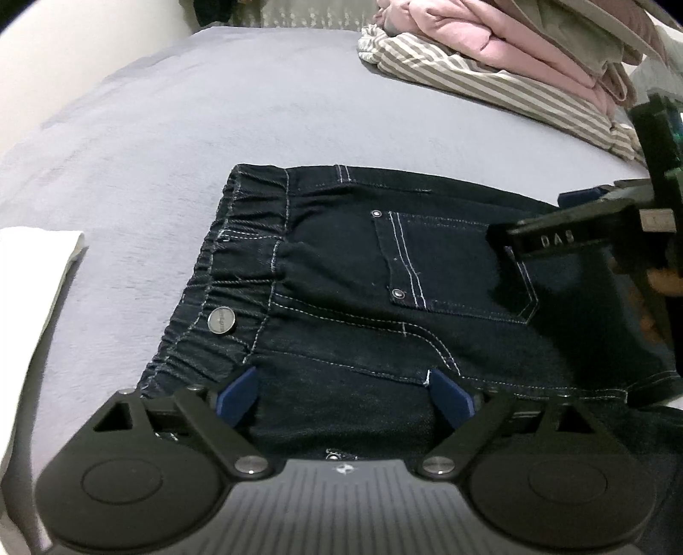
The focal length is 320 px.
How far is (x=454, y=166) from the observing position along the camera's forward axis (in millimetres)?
308

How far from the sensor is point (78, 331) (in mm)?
156

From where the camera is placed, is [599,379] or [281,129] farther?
[281,129]

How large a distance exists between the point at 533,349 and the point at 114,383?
253 millimetres

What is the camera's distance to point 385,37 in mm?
533

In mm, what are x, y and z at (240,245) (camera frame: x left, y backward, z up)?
(63, -183, 29)

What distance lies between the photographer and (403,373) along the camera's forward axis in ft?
0.507

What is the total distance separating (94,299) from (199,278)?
0.091 m

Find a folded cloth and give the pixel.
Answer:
[34, 265]

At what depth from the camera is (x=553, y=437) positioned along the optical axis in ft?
0.200

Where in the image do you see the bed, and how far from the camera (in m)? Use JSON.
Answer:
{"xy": [214, 107], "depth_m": 0.370}

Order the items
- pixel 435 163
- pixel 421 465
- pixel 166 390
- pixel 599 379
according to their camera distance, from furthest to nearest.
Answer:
pixel 435 163
pixel 599 379
pixel 166 390
pixel 421 465

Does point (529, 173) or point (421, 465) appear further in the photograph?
point (529, 173)

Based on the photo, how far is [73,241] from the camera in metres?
0.183

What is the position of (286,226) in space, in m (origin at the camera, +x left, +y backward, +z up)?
(0.037, -0.200, 0.044)

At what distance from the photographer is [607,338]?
178mm

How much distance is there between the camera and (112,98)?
447 millimetres

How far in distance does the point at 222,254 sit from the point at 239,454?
0.138 metres

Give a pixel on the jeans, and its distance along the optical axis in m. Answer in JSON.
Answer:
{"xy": [363, 273], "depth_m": 0.184}

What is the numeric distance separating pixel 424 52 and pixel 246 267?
1.822 feet
